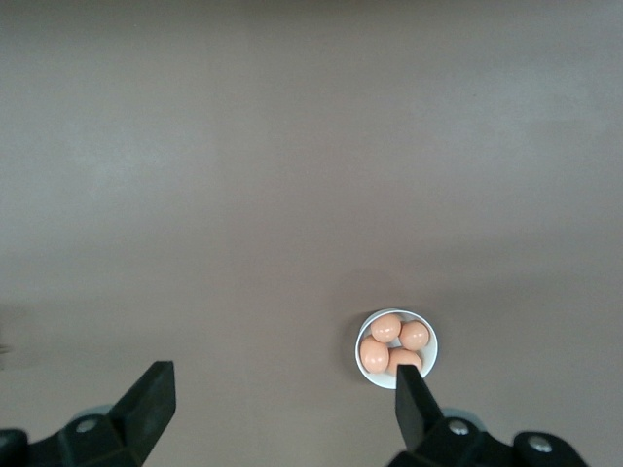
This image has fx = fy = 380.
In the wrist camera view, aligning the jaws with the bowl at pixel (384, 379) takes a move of 12 cm to the right and 19 cm down.
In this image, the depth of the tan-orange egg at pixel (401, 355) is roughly 54 cm.
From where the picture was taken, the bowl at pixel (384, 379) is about 55 cm away.
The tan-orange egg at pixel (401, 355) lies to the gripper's right.
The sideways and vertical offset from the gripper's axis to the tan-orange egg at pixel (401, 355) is 14 cm to the right and 16 cm down.
